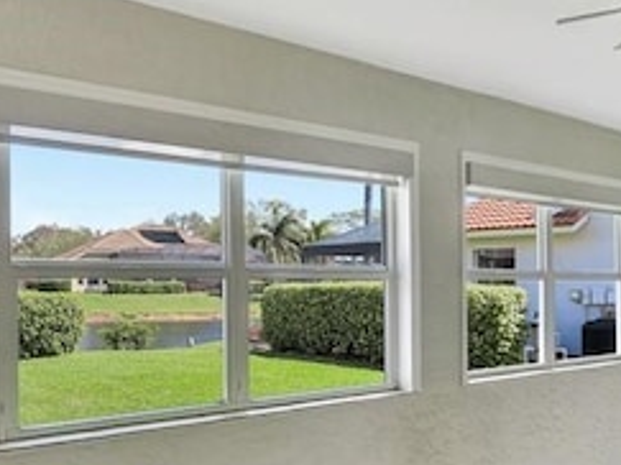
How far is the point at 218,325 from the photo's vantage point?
9.52ft

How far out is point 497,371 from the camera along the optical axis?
4.00m

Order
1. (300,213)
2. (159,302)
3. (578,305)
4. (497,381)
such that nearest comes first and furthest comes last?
(159,302) → (300,213) → (497,381) → (578,305)

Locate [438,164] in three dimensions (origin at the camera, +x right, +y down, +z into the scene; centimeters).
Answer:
(65, -34, 366)

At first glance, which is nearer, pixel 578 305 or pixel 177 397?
pixel 177 397

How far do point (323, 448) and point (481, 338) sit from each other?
1.41m

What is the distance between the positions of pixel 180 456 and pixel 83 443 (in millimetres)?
402

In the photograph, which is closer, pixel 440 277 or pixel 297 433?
pixel 297 433

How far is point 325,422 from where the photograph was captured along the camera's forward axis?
3062 millimetres

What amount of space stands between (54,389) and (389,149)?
192cm

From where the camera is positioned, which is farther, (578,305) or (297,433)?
(578,305)

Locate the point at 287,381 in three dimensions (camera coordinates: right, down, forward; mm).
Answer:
(-115, 701, 3113)

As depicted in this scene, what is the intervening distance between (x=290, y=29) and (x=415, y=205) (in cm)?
110

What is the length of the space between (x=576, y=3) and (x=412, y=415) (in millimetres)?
2007

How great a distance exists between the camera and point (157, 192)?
9.06 ft

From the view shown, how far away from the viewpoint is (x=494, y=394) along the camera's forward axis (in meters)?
3.83

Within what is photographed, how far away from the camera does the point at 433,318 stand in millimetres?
3553

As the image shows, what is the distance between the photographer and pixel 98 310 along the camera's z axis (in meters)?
2.56

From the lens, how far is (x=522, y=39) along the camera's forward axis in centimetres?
332

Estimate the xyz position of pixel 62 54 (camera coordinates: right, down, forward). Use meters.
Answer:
(-0.89, -0.62, 2.43)

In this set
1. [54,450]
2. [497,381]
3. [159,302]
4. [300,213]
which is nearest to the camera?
[54,450]

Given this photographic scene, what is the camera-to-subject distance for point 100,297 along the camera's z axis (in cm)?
257

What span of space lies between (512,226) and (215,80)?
7.44ft
